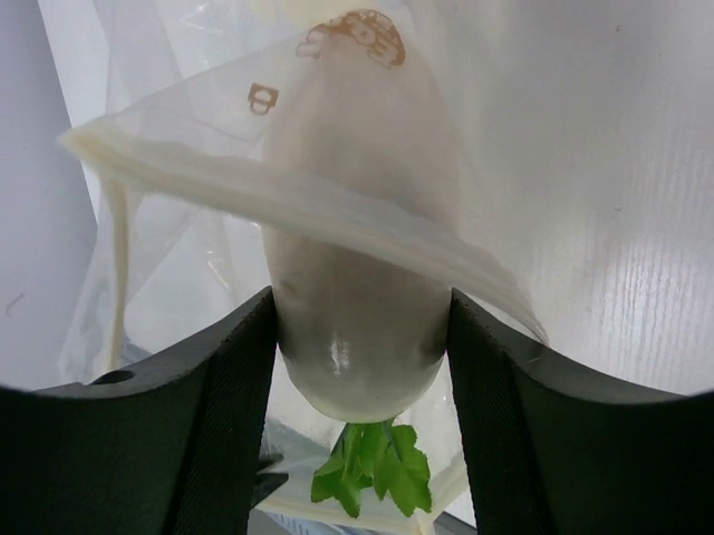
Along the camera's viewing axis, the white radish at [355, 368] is 5.0 inches out.
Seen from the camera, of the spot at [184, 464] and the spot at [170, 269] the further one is the spot at [170, 269].
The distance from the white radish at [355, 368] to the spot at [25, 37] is 29.4 inches.
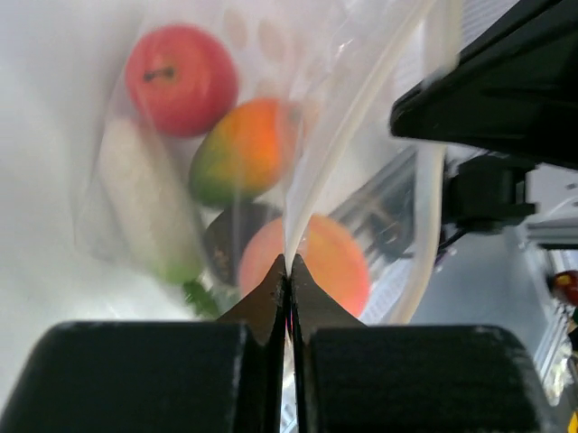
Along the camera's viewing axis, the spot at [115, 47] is 11.3 inches out.
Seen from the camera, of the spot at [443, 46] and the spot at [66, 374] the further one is the spot at [443, 46].
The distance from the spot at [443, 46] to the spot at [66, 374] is 6.1 inches.
